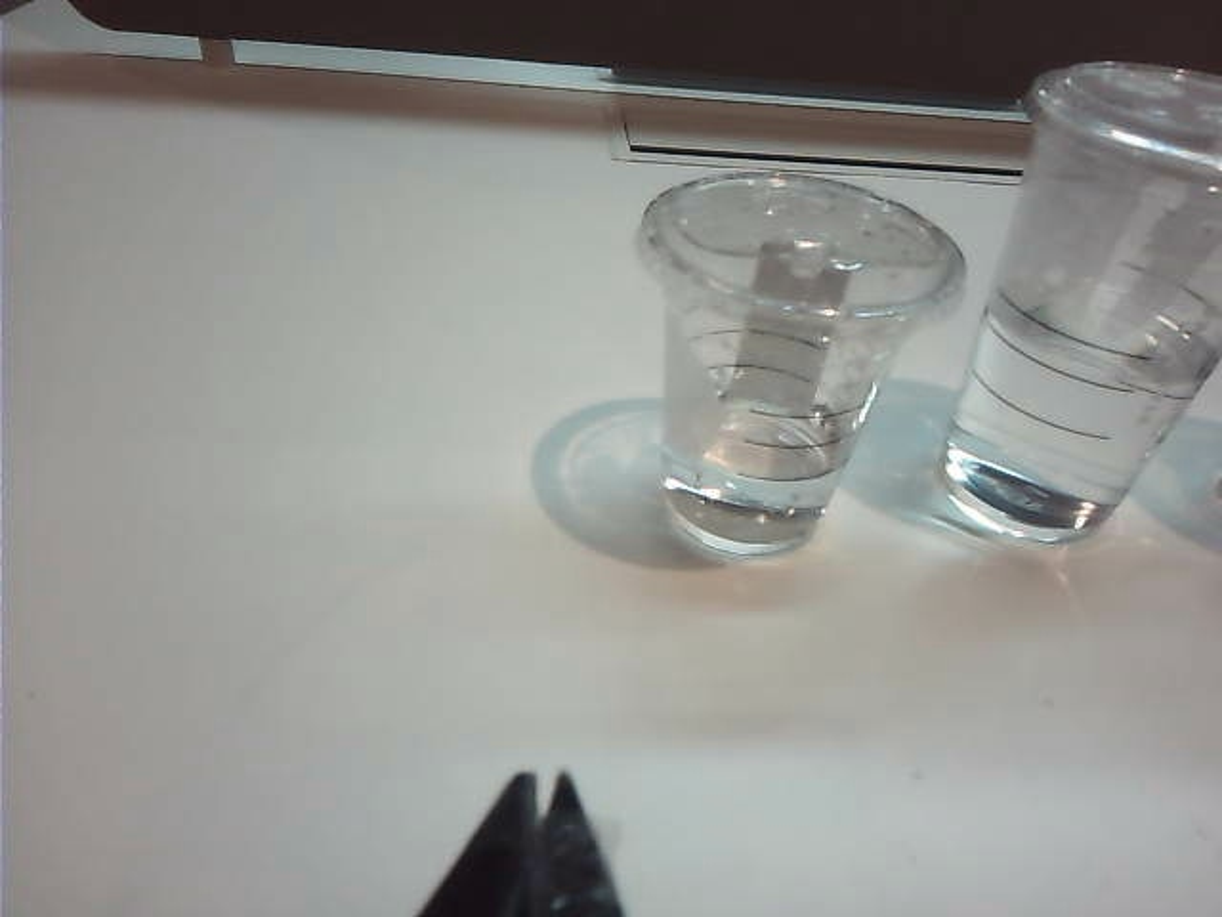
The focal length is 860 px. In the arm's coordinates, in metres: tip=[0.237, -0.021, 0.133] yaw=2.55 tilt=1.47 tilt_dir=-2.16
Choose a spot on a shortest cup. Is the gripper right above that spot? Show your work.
Shortest cup: at (783, 363)
Going straight down, the gripper lands: below the image
Offset right in the image ≈ 0.054 m
Offset up in the image ≈ 0.162 m
Image right, in the arm's axes = (cos(yaw), sin(yaw)) = (cos(2.55), sin(2.55)) = (-0.830, 0.558)
Image up, in the arm's axes = (-sin(yaw), cos(yaw)) = (-0.558, -0.830)
Move = offset right × image right + offset up × image up = 0.054 × (-0.830, 0.558) + 0.162 × (-0.558, -0.830) = (-0.135, -0.104) m
Target = tip + move = (0.237, -0.021) + (-0.135, -0.104) = (0.102, -0.125) m
Distance to move = √((-0.135)² + (-0.104)²) = 0.170 m
Lined up (within 0.02 m)? 0.170 ≥ 0.02, so no
